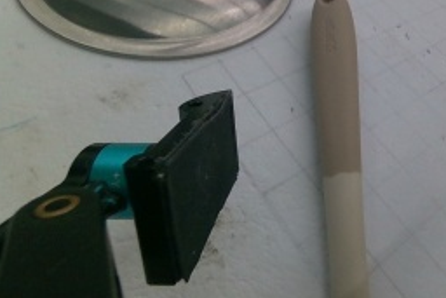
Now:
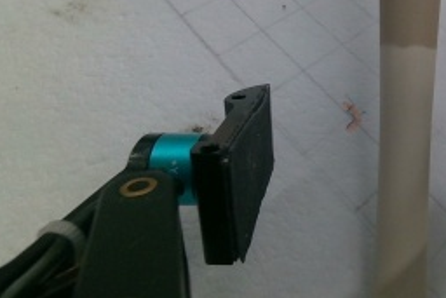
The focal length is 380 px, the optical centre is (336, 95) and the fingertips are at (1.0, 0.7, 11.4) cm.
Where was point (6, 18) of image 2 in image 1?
[61, 101]
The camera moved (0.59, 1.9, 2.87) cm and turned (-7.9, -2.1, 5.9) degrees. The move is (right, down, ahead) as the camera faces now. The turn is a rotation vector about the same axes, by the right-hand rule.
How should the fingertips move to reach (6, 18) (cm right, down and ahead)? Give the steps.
Match in image 1: (61, 101)
Lens distortion: small
Without the rotation = (61, 101) rotated by (7.9, 2.1, -5.9) degrees = (80, 76)
Shift in x = 80 − 6 = 74 px
Pixels from centre = 80 − 336 = -256 px
Depth = (focal length × move right − pixels from centre × move ahead) / shift = (380 × 0.59 − (-256) × 2.87) / 74 = (224.2 − (-734.72)) / 74 = 958.92 / 74 = 13.0 cm
Right of the camera ≈ -11.5 cm
Down from the camera ≈ -2.7 cm
Offset = (right, down, depth) − fingertips = (-11.5, -2.7, 13.0) − (1.0, 0.7, 11.4) = (-12.5, -3.4, 1.6) cm
If I closed now, would that point be between the fingertips? no
